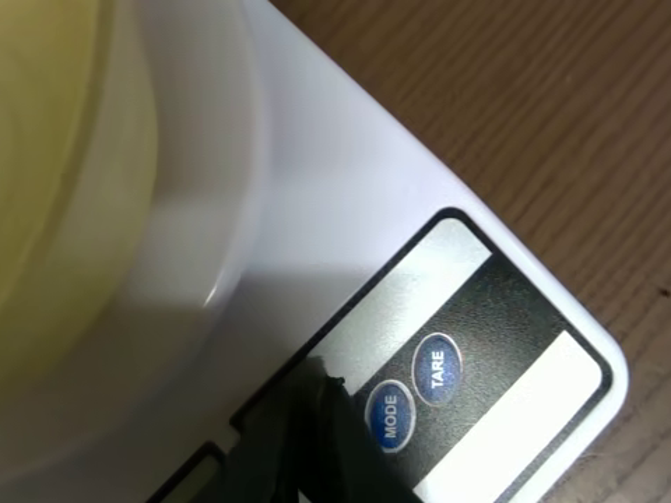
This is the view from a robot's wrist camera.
> My fingers need to get to the TARE button at x=435, y=362. Left or right, up or down, forward or back, by how much each? Measure in centimetres. Leave out the unit. Positive means right and down and forward.
(+2.8, -0.7, +0.7)
> How far left/right must the TCP travel to sit in line with the pale yellow bowl at x=9, y=130? Measure in centimetres. Leave out the unit. Count right as positive.
-5.5
> How far left or right of the fingertips is the scale at x=338, y=259? Measure in centimetres. Leave out the unit. Count right as positive.
+0.7
> How far forward until the jaws are level with the pale yellow bowl at x=9, y=130? Measure in centimetres. Leave out the unit.
1.4
